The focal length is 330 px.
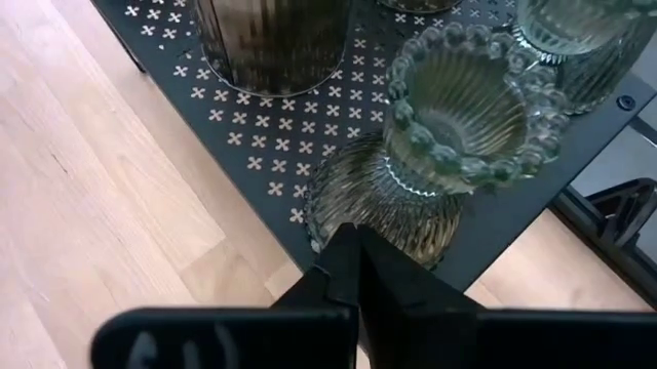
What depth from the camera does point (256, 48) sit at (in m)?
0.139

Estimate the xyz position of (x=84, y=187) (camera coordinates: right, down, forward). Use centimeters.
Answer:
(-20.5, 0.2, 27.9)

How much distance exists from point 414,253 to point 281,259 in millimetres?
166

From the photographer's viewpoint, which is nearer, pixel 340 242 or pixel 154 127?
pixel 340 242

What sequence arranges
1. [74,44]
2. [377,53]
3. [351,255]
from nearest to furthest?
[351,255] < [377,53] < [74,44]

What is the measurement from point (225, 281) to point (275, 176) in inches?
5.89

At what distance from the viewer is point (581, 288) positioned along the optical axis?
289 mm

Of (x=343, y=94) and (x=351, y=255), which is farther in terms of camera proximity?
(x=343, y=94)

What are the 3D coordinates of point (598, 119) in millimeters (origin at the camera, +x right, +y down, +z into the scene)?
(147, -35, 178)

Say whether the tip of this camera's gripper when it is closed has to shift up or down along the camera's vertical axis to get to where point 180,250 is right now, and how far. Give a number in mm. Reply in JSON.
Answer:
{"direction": "down", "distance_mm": 35}

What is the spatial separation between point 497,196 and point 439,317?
0.131m

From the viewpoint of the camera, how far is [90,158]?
0.288 m

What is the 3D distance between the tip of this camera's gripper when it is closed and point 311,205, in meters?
0.041

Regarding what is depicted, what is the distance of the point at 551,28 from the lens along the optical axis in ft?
0.480

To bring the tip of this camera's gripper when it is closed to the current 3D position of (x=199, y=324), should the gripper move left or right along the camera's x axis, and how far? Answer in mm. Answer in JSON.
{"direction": "left", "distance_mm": 24}

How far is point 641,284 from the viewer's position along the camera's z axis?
0.283m

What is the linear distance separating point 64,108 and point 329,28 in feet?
0.950

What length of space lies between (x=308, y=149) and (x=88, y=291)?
0.724 ft

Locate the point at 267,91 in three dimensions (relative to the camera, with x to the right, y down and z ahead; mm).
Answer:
(-30, -46, 164)

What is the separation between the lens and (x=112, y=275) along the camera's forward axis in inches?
10.17

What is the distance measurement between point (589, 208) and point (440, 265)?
235 millimetres

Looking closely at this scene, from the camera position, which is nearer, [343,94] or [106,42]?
[343,94]

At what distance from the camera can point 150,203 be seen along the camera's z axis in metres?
0.280

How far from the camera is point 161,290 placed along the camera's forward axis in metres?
0.258

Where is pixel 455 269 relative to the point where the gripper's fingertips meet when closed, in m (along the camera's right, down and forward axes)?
(0.046, 0.019, 0.037)

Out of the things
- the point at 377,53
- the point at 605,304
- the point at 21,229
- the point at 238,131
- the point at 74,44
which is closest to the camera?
the point at 238,131

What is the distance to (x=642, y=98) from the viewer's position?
7.26 inches
